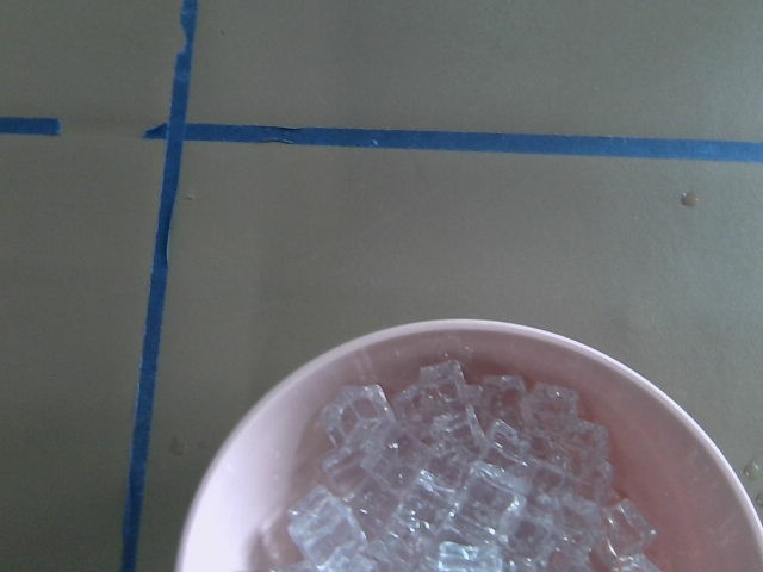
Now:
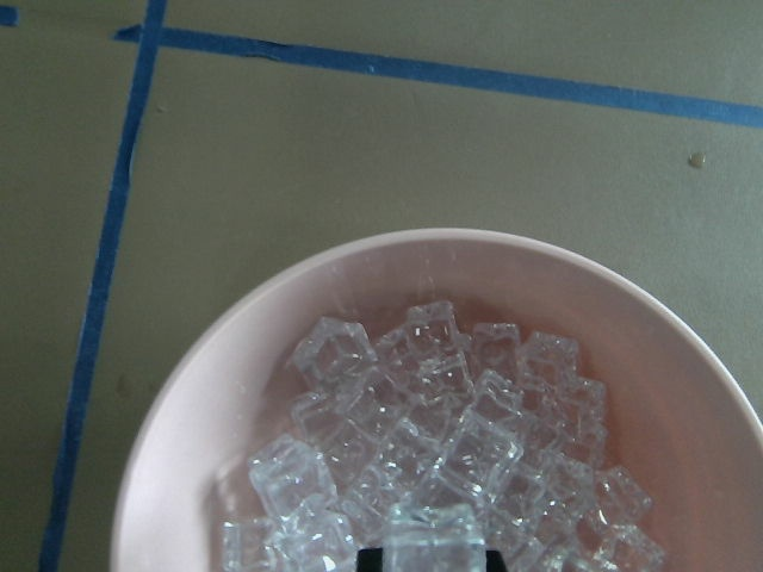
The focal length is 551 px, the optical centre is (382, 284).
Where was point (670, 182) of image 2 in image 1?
[665, 222]
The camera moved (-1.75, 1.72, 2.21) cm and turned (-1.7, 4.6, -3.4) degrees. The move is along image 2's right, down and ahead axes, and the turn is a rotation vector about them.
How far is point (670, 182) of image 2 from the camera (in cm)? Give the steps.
Match in image 1: (665, 222)
Lens distortion: small
With the camera's turn undone = (665, 222) rotated by (1.7, -4.6, 3.4) degrees = (616, 223)
Disparity in x = 616 - 670 = -54 px
Pixels from centre = 616 - 382 = 234 px
Depth = (focal length * move right - pixels from centre * move ahead) / disparity = (551 * (-1.75) - 234 * 2.21) / (-54) = (-964.25 - 517.14) / (-54) = -1481.39 / (-54) = 27.4 cm
